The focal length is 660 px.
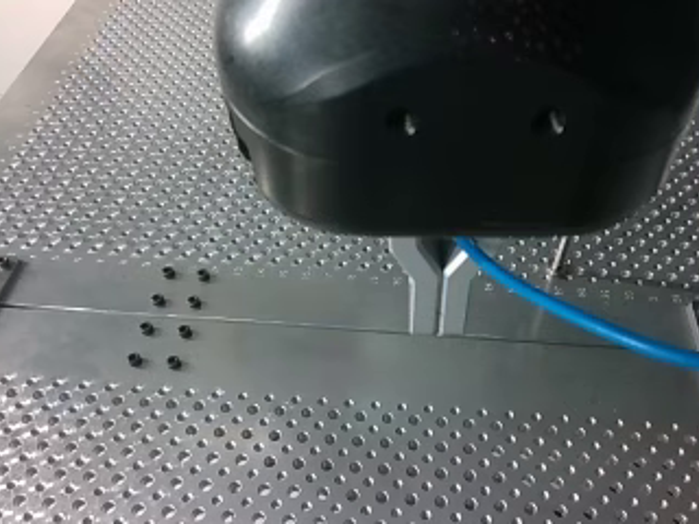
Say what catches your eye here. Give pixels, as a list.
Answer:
- blue cable (597,328)

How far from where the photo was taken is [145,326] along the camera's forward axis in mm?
545

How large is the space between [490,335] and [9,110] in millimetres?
573

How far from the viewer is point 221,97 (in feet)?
2.510

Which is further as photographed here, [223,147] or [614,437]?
[223,147]

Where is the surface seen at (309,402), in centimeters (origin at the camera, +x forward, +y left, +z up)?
(49.6, 3.0, -10.5)

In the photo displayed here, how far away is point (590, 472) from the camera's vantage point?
45.0 centimetres

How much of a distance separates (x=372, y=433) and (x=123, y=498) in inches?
6.80

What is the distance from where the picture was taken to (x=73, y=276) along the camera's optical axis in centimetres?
58.6

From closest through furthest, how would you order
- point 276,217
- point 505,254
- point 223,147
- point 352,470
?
point 352,470 → point 505,254 → point 276,217 → point 223,147

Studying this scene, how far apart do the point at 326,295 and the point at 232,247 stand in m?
0.103

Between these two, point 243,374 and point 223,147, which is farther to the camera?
point 223,147

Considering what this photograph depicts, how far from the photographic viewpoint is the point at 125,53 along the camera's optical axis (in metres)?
0.828

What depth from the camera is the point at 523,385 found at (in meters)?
0.500

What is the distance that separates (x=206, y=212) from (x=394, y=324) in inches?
8.59

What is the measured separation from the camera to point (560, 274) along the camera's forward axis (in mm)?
577

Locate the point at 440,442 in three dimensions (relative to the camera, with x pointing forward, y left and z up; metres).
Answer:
(0.470, -0.065, -0.130)

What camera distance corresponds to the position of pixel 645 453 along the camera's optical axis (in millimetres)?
459
